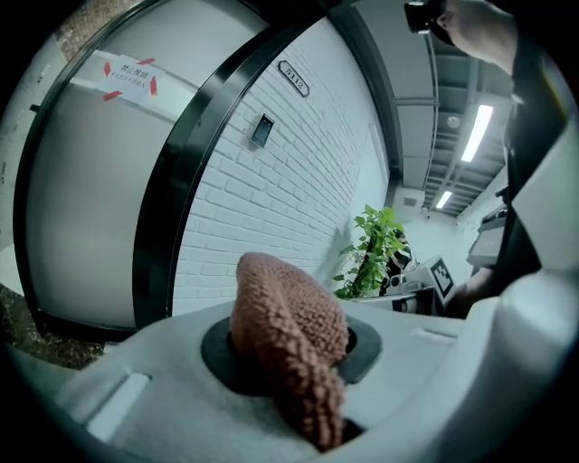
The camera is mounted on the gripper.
From where this photo was taken, how far away is the keypad located at x=263, y=130, in millimetres? Roughly is fine. Answer in JSON. -> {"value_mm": 517}
i need the depth for the surface at x=391, y=183
[millimetres] Roughly is fine. Answer in JSON. -> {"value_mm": 3009}
So how far away from us is the surface at x=383, y=189 in this picture, in millimetres? Roughly is fine. Answer in JSON. -> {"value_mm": 2640}
depth from camera for the surface at x=374, y=285
[millimetres] Roughly is fine. Answer in JSON. -> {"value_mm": 1246}
how far away is the surface at x=263, y=103 from the camera in this shot
[millimetres] Roughly is fine. Answer in JSON. -> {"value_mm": 493}
